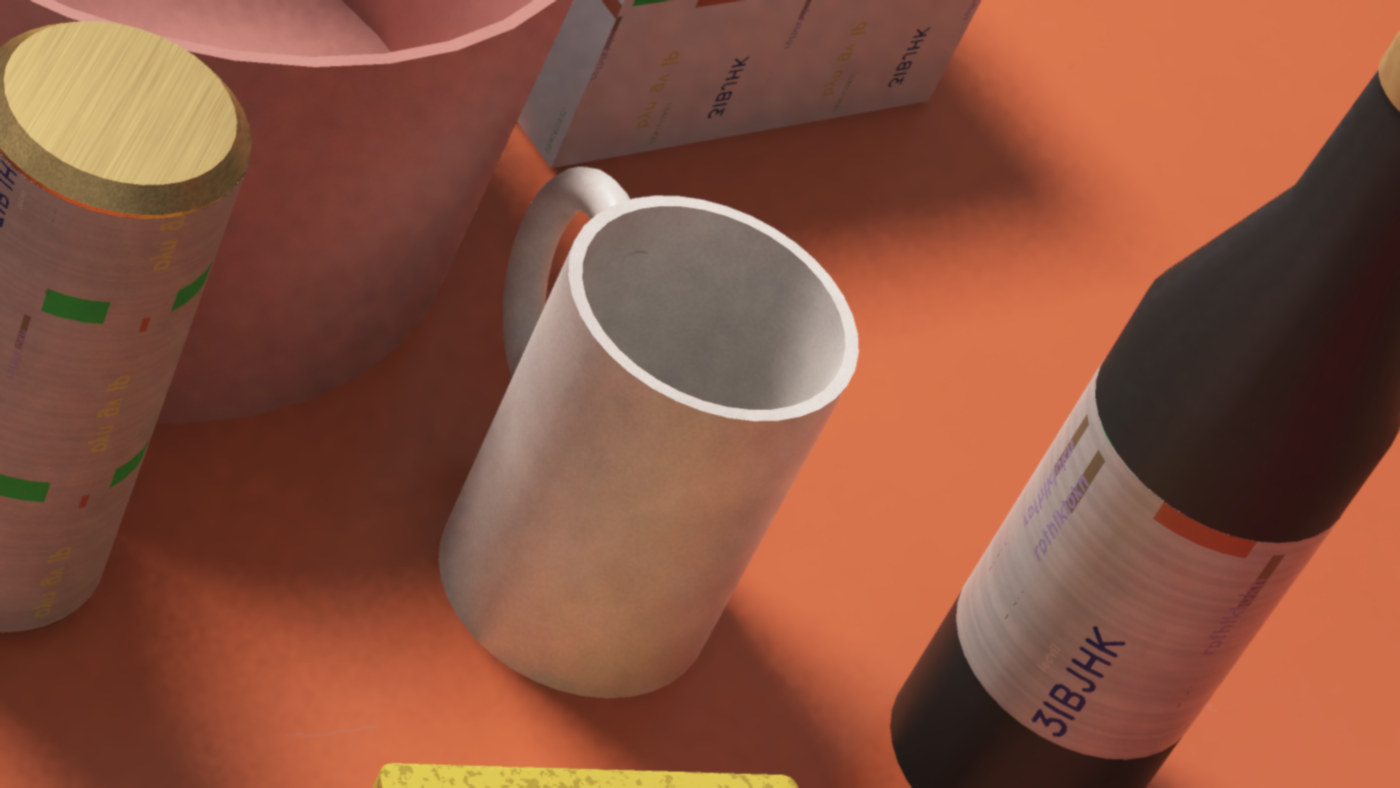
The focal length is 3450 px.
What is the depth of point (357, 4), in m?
0.908
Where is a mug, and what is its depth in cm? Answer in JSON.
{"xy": [627, 463], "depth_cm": 72.9}
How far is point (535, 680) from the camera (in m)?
0.777
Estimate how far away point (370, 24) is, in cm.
90.8
